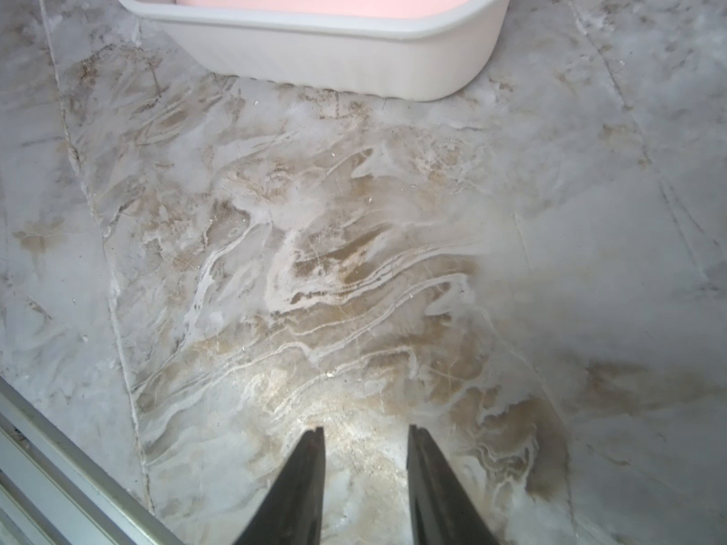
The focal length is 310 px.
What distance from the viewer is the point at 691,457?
0.449 ft

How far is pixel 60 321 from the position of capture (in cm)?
24.0

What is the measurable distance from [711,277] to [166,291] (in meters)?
0.315

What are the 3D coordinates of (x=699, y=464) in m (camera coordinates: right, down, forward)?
(0.150, 0.080, 0.136)

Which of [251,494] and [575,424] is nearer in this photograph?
[575,424]

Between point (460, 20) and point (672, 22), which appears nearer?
point (460, 20)

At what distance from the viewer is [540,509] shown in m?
0.147

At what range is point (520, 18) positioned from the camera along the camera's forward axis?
0.604 feet

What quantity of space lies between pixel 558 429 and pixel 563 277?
0.071 m

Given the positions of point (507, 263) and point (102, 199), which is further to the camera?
point (102, 199)

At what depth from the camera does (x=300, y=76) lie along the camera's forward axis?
199 mm

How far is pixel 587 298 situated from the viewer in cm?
15.5

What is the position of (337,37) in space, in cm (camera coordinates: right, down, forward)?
(-1.3, -10.7, 14.9)

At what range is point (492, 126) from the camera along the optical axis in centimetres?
17.9

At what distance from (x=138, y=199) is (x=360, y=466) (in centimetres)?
24.0

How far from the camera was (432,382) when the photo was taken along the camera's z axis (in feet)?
0.548

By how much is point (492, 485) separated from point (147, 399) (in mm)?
221
